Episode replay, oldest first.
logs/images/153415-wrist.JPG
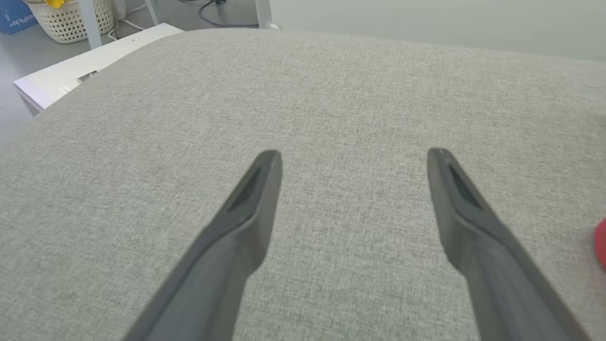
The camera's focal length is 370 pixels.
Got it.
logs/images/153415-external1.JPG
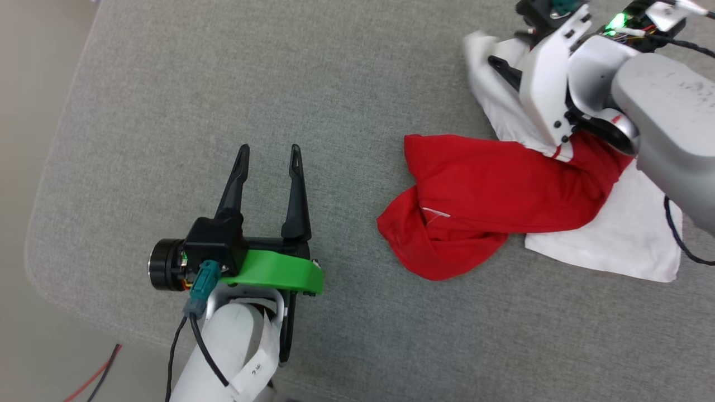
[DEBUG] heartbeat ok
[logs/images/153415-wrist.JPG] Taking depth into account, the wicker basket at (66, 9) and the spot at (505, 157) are 120.8 centimetres apart.
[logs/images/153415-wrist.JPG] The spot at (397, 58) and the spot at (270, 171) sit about 23.1 centimetres from each other.
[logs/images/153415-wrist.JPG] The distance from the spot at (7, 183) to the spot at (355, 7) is 47.3 centimetres.
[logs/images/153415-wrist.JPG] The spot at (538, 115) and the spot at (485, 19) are 32.3 centimetres apart.
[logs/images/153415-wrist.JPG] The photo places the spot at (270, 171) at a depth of 10.2 centimetres.
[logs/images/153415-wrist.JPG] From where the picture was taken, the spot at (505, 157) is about 19.3 centimetres away.
